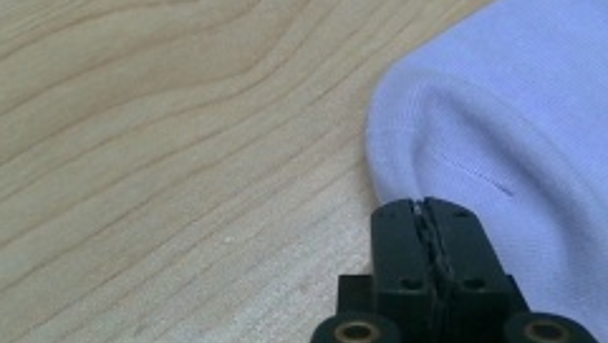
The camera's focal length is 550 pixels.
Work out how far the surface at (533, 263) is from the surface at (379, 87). around 52 mm
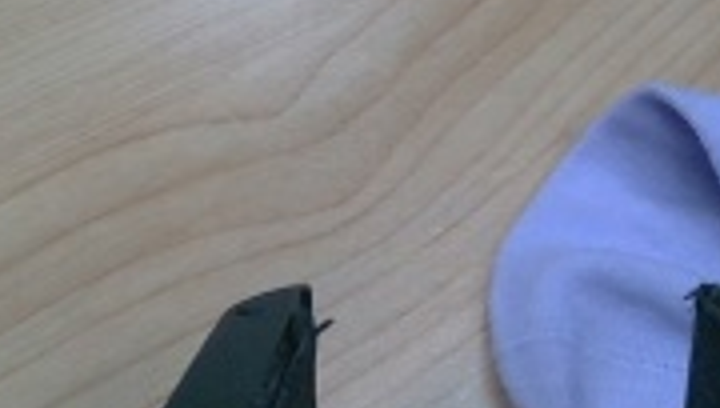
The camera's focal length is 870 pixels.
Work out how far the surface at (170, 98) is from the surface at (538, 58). around 73 mm
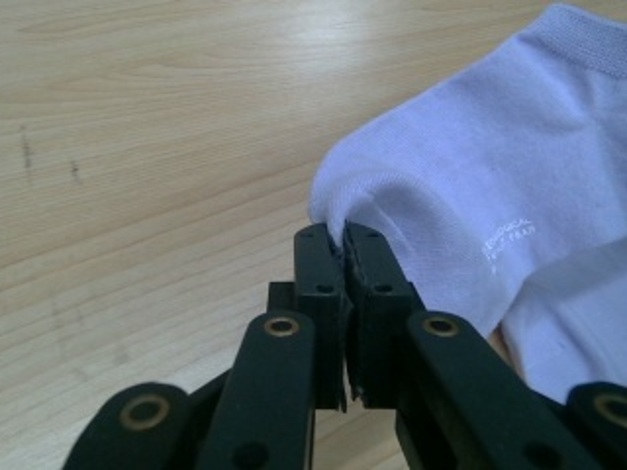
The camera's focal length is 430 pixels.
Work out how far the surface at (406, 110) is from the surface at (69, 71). around 203 mm
